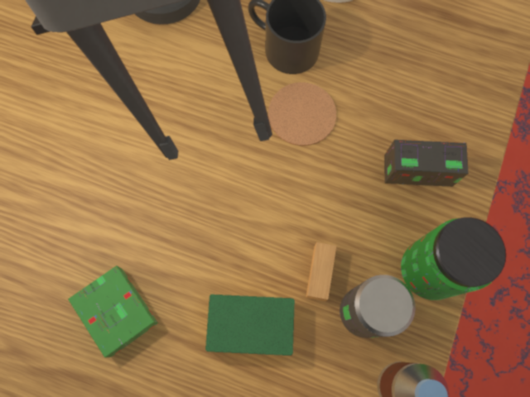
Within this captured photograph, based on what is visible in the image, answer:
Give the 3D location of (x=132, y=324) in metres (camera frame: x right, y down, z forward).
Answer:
(-0.164, 0.156, 0.655)

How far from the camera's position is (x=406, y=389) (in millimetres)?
571

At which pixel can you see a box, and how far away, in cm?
[113, 312], 65.9 cm

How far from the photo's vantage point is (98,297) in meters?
0.663

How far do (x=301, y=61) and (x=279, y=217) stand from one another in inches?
8.83

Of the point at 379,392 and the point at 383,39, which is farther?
the point at 383,39

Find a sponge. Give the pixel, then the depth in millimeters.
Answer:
[250, 325], 649 millimeters

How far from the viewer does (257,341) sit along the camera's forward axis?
25.34 inches

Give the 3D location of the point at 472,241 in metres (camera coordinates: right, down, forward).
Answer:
(0.224, 0.046, 0.573)

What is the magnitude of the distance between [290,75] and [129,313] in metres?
0.404

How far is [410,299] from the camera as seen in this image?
57.6cm

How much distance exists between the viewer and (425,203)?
0.733 meters

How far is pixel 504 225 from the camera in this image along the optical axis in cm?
144.5

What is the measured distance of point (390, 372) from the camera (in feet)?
2.057

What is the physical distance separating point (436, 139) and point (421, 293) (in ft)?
0.745

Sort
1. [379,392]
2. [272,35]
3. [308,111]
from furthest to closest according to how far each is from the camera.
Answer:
[308,111], [272,35], [379,392]

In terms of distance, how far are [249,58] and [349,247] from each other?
18.07 inches

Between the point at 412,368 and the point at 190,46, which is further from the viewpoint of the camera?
the point at 190,46

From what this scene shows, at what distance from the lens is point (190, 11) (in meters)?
0.802
